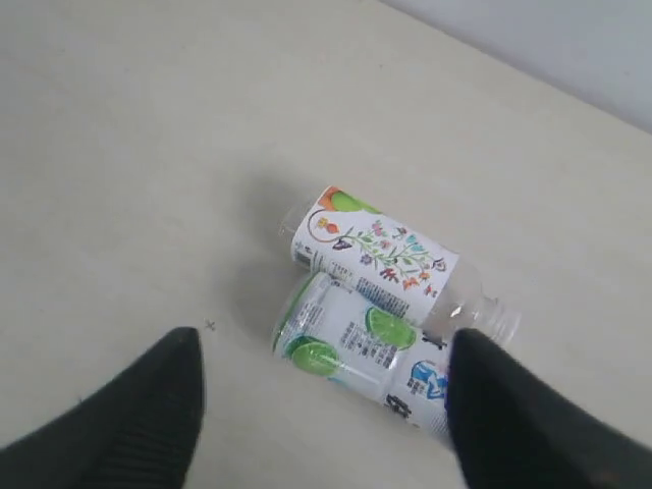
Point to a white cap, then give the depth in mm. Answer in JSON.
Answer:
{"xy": [502, 321], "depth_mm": 354}

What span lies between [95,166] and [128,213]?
0.06 m

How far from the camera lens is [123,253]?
0.42 meters

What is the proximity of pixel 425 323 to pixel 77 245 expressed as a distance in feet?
0.96

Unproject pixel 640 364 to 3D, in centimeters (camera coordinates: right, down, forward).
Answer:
(24.3, 10.7, 39.0)

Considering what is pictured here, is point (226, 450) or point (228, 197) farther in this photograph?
point (228, 197)

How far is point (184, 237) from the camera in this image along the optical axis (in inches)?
16.91

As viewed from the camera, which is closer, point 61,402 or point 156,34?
point 61,402

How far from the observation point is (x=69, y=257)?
1.384 feet

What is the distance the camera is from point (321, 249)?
365 mm

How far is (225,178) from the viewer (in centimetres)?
45.3

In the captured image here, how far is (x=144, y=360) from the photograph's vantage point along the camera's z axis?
9.8 cm

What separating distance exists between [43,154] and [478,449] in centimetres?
47.3

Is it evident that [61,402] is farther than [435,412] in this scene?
Yes

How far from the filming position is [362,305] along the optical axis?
0.34 meters

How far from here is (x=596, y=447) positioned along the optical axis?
7.1 cm

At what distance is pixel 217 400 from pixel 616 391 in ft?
0.98

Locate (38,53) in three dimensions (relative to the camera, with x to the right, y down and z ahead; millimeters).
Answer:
(-286, -171, 507)
